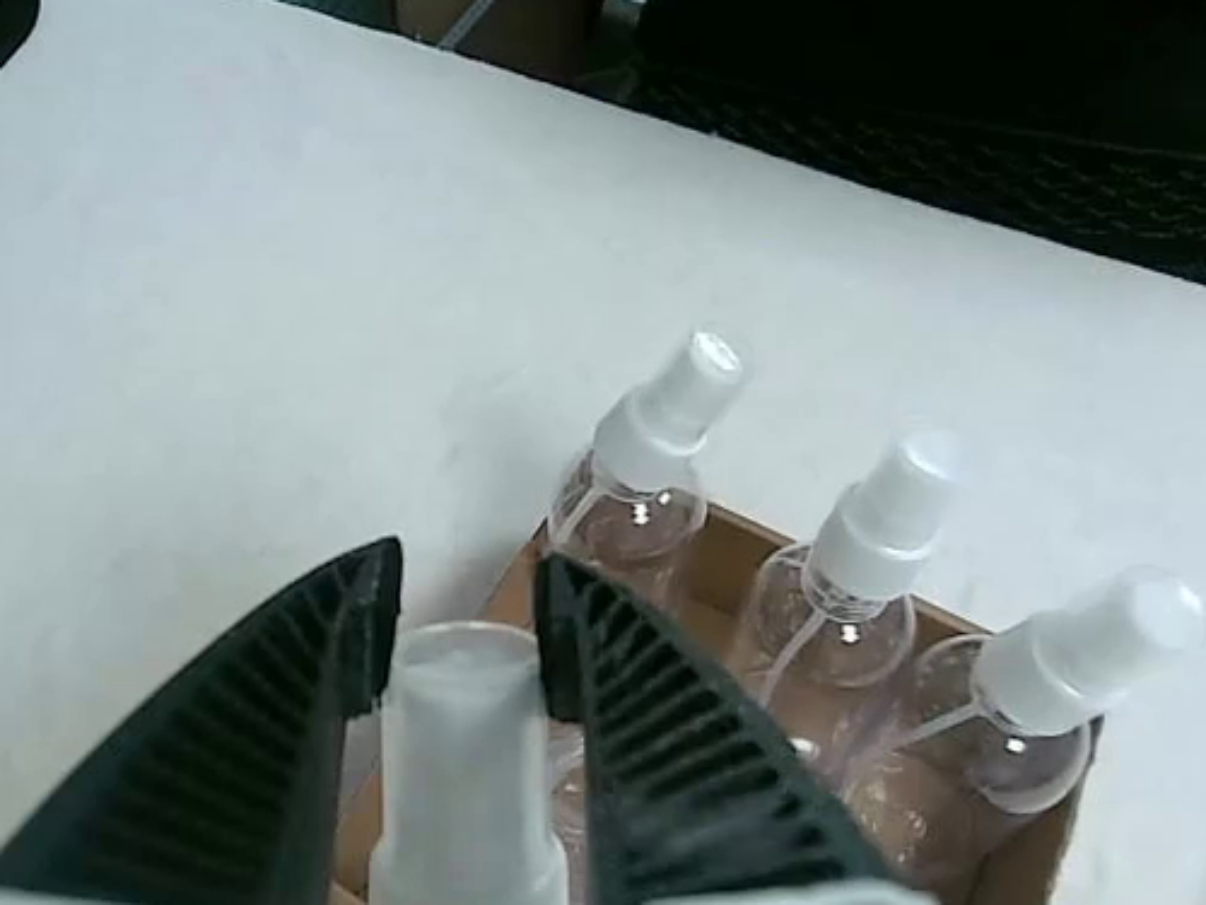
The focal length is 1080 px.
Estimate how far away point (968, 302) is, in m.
0.501
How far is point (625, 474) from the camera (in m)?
0.268
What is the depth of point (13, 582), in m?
0.413
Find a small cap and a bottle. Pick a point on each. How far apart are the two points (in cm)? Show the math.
Small cap: at (881, 532), depth ≈ 23.6 cm
Bottle: at (929, 754), depth ≈ 27.2 cm
Gap across the image ≈ 6.2 cm
Depth gap = 27.2 − 23.6 = 3.6 cm
Total distance = √(gap across the image² + depth gap²) = √(6.2² + 3.6²) = 7.2 cm
